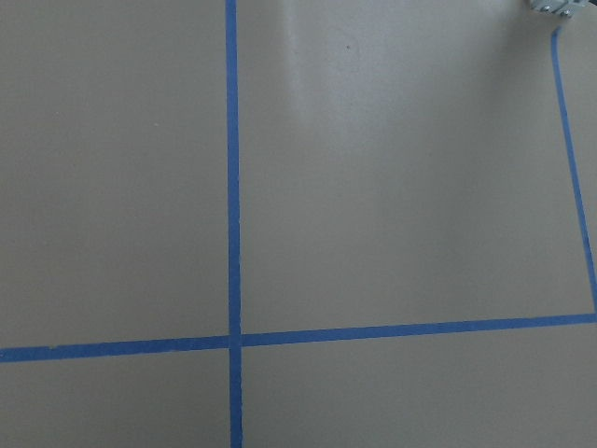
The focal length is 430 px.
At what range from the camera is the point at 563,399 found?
44.1 cm

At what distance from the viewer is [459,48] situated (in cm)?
48.7

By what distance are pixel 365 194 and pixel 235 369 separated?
198mm

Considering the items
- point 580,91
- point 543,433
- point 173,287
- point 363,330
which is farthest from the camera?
point 580,91

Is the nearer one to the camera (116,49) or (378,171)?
(116,49)

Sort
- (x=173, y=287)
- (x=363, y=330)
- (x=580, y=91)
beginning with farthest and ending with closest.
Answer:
1. (x=580, y=91)
2. (x=363, y=330)
3. (x=173, y=287)

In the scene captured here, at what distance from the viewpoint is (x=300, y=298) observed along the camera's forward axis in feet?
1.25

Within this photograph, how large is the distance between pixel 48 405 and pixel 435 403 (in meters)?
0.32

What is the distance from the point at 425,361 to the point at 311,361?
0.11 meters

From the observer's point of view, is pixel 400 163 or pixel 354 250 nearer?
pixel 354 250

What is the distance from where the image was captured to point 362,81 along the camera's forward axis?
0.44 m

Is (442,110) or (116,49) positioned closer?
(116,49)

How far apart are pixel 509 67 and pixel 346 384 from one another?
1.320ft

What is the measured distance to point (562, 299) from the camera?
464mm

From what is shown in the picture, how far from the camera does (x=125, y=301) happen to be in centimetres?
33.8

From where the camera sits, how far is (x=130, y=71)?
37.3 centimetres

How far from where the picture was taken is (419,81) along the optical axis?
46.2cm

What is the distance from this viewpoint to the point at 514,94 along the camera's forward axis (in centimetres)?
49.9

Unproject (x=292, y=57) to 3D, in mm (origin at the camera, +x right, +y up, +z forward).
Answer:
(-6, 165, 422)

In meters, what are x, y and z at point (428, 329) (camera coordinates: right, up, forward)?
(0.123, -0.097, 0.412)

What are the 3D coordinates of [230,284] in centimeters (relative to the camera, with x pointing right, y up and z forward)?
(-5.7, -4.9, 36.5)

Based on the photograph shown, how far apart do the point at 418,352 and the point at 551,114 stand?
0.33 m

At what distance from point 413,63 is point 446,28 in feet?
0.23
